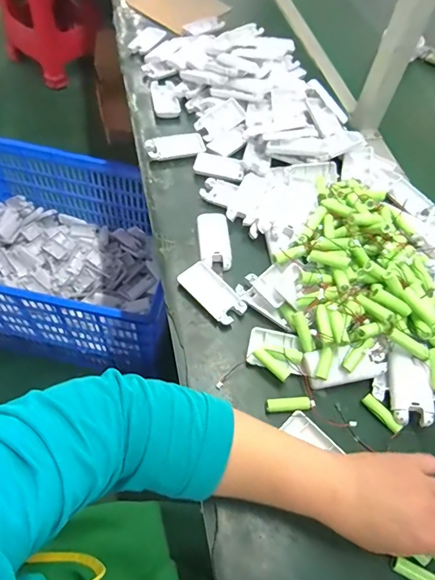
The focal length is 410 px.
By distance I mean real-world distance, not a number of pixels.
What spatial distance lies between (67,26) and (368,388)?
2135 millimetres

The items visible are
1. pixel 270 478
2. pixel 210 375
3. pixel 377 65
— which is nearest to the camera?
pixel 270 478

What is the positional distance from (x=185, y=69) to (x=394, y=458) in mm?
738

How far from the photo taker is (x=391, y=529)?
0.332 m

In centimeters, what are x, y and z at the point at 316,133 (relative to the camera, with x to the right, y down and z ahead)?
(16.3, -25.6, 66.9)

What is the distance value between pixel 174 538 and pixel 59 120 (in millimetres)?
1868

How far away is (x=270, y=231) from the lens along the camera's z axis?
57.3 centimetres

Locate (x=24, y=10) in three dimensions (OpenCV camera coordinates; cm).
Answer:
(-95.0, -137.1, 199.9)

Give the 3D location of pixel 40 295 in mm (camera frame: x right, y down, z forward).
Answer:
(-415, 14, 946)

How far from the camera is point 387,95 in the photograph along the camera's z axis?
71.0 cm

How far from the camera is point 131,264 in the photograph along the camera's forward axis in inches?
52.49

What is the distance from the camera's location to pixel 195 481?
346mm

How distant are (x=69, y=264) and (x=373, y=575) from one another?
116.2 centimetres

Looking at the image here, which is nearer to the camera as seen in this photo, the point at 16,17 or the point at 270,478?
the point at 270,478

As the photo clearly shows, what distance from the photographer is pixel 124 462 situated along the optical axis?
0.328 meters

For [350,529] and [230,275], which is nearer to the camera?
[350,529]

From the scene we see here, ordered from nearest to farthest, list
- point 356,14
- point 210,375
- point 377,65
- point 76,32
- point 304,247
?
point 210,375, point 304,247, point 377,65, point 356,14, point 76,32

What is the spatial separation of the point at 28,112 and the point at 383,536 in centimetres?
217.7

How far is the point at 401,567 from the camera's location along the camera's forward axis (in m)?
0.395

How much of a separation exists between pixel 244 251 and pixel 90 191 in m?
0.841

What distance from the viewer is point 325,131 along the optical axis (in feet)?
2.283

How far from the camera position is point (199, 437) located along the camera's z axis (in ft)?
1.117

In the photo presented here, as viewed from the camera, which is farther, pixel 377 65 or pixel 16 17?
pixel 16 17
